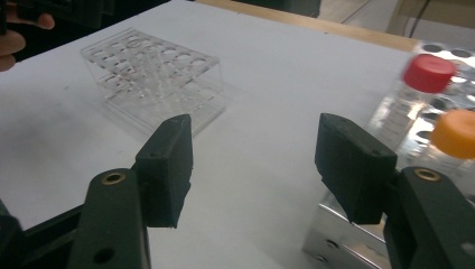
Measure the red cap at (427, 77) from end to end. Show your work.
True span ≈ 1.9 cm
Endpoints: (422, 91), (436, 56)
Span in the image = sqrt((436 - 422)^2 + (91 - 56)^2) = 38 px
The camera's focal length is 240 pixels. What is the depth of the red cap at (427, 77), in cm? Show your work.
Distance from the camera = focal length * true span / span in the image = 240 * 1.9 / 38 = 12.0 cm
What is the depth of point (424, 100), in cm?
12.6
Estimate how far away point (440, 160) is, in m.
0.11
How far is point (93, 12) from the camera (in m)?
0.20
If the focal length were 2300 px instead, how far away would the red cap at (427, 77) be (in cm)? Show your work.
Distance from the camera = focal length * true span / span in the image = 2300 * 1.9 / 38 = 115.0 cm
